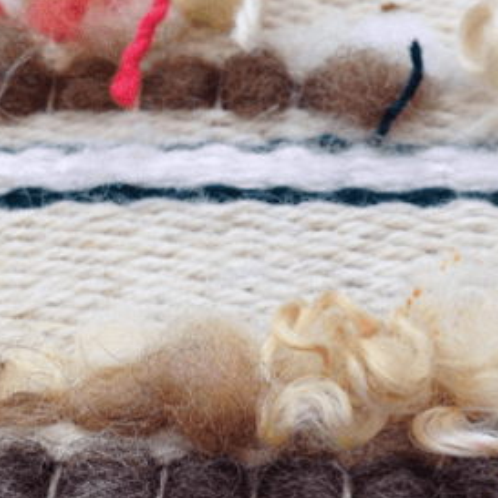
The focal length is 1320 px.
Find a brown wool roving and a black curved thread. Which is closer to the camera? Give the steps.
Brown wool roving: pixel (179, 391), depth ≈ 19.8 cm
Black curved thread: pixel (404, 95), depth ≈ 22.8 cm
Comparison: 19.8 < 22.8
Closer to the camera: brown wool roving
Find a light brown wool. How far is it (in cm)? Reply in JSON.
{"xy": [358, 88], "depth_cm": 22.9}
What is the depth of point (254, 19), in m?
0.24
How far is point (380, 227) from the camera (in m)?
0.22
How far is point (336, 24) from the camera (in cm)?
24.0
